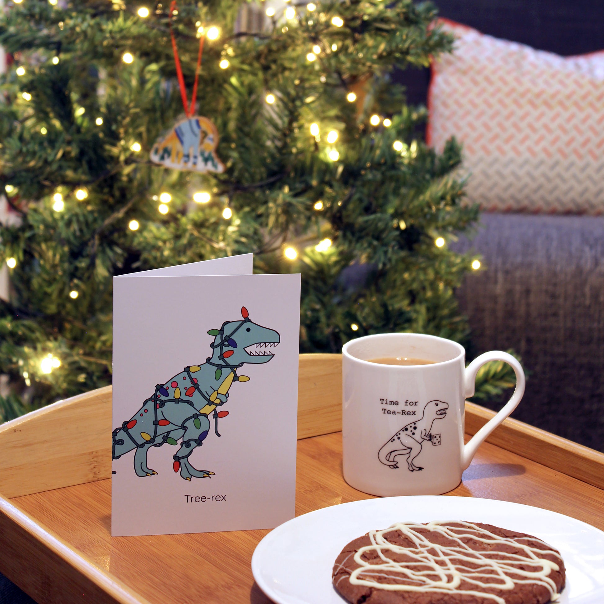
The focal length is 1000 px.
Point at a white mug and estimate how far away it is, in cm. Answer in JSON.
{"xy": [411, 413], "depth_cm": 60.0}
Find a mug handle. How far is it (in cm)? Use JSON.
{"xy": [503, 412], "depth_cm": 63.5}
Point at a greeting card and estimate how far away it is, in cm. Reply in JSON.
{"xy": [203, 399], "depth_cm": 56.5}
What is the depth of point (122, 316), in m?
0.548
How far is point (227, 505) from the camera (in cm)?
58.0
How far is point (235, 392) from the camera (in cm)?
56.8
